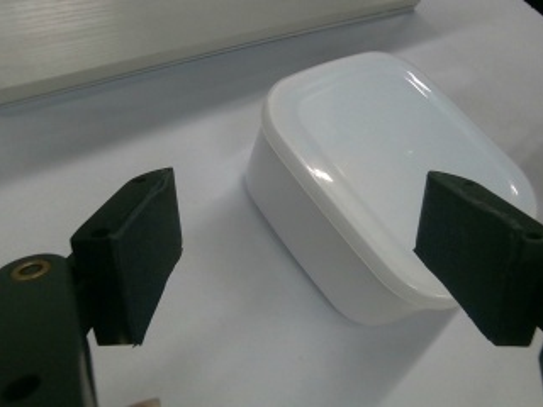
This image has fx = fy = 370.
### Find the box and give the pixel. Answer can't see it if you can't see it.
(386,175)

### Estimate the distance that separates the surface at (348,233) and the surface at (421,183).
4.9 cm

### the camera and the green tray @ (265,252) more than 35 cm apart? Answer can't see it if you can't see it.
can't see it

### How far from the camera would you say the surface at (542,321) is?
7.3 cm

